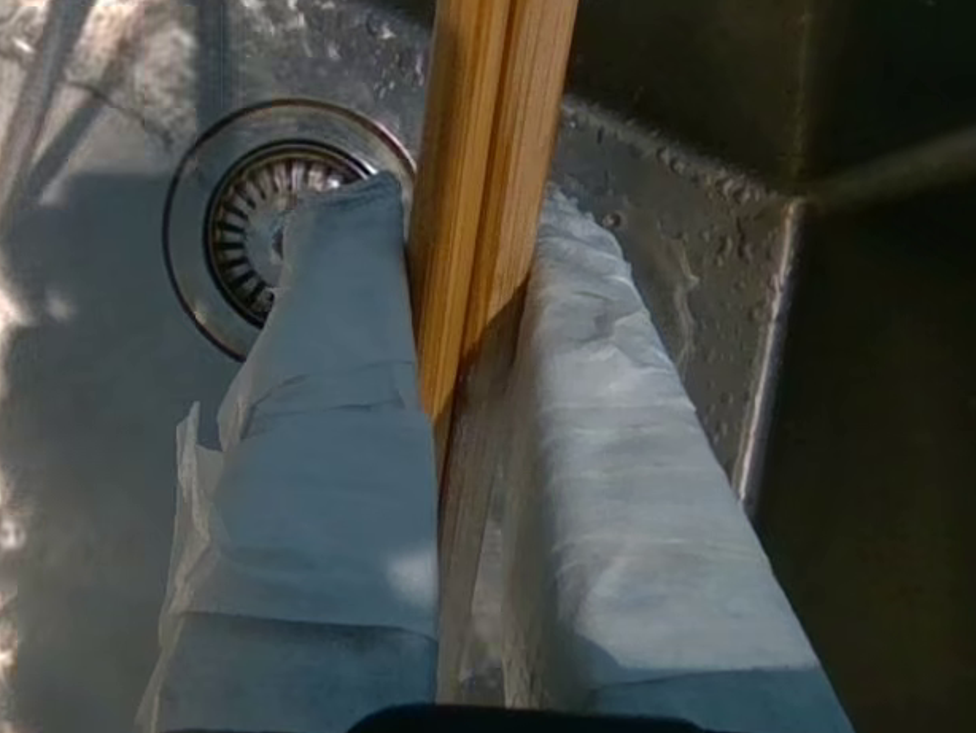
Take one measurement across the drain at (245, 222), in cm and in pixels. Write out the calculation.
True size ≈ 11.4 cm
Edge pixels: (177, 289), (355, 115)
Size in the image = √((355 - 177)² + (289 - 115)²) = 249 px
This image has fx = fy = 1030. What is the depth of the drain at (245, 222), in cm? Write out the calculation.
Distance from the camera = focal length · true size / size in the image = 1030 · 11.4 / 249 = 47.2 cm
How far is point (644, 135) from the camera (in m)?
0.51
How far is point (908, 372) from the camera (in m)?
0.44
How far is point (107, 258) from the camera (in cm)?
42.0
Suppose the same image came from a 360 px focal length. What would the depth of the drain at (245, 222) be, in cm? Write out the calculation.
Distance from the camera = focal length · true size / size in the image = 360 · 11.4 / 249 = 16.5 cm
